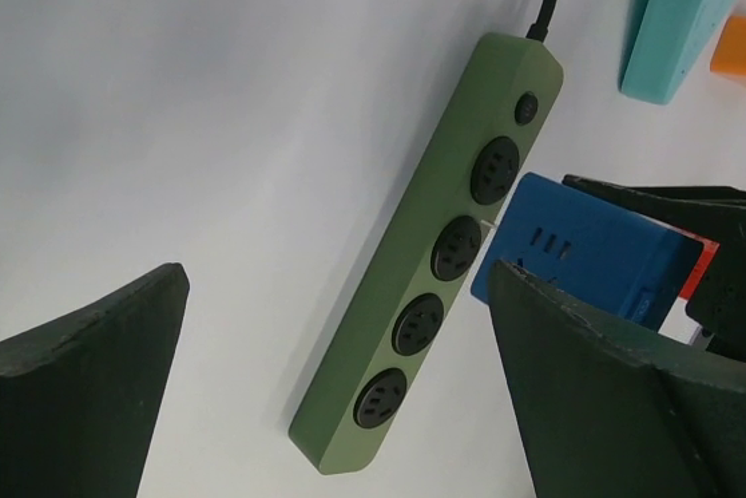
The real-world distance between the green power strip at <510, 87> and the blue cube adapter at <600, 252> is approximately nine centimetres.
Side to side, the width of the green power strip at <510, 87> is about five centimetres.
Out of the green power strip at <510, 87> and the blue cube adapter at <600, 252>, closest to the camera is the blue cube adapter.
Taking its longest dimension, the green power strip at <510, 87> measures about twenty-three centimetres.
